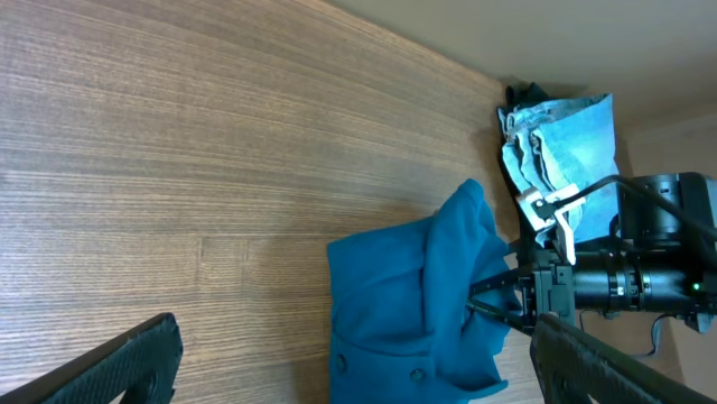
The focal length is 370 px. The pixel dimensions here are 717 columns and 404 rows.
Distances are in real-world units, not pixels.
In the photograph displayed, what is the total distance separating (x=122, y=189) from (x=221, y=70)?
5.38 inches

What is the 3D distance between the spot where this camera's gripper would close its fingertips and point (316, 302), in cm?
24.4

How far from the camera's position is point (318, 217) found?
1.150 ft

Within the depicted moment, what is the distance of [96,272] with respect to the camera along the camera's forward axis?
0.245 m

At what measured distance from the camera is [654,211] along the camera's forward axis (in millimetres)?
321

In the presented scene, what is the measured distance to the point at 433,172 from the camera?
1.498 feet

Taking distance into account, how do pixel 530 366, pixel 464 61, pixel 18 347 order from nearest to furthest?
pixel 18 347, pixel 530 366, pixel 464 61

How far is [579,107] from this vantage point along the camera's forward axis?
23.17 inches

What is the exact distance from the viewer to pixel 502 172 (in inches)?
21.42

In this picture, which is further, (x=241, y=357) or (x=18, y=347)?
(x=241, y=357)

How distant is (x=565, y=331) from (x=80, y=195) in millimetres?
294

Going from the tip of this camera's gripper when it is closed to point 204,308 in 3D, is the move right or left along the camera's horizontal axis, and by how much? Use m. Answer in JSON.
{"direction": "left", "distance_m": 0.117}

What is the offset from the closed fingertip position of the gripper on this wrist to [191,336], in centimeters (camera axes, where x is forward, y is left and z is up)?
(17.2, 12.3, -6.5)

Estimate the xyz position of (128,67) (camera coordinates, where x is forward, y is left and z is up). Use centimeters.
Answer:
(28.5, 18.3, 10.7)

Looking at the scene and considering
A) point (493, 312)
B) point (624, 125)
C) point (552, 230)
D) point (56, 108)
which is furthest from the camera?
point (624, 125)

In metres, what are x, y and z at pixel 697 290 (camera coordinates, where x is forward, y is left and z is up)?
(0.301, -0.283, -0.073)

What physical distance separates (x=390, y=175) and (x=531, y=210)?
152mm

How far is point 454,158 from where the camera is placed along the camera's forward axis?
1.598 ft

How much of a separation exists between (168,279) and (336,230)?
15.3 cm

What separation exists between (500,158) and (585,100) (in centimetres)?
19.6

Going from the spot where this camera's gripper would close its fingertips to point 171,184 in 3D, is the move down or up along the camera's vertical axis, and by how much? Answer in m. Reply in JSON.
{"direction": "up", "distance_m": 0.048}

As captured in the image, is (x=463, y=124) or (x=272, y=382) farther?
(x=463, y=124)

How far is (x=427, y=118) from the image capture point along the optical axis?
1.557ft

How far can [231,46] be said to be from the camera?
0.339 metres

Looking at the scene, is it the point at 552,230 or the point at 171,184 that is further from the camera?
the point at 552,230

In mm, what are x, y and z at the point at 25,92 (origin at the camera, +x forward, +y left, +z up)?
(245, 227, 75)

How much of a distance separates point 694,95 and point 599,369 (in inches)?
34.54
